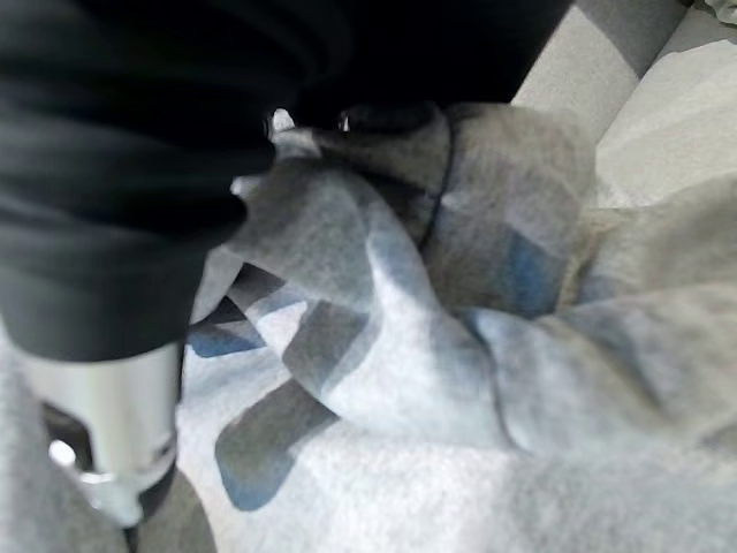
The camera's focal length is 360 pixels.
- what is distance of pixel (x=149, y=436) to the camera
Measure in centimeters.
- Its depth is about 7.2 centimetres.
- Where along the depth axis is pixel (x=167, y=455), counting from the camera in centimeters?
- That's 7.8 centimetres.
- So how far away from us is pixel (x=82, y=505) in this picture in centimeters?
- About 8.2 centimetres from the camera.
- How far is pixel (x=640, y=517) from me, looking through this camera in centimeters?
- It's about 7.4 centimetres away.
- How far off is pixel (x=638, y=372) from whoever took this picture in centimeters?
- It's 7.9 centimetres away.
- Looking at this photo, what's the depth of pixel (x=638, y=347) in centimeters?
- Around 8.1 centimetres.
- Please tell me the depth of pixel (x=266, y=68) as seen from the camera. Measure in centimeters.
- 5.4 centimetres.
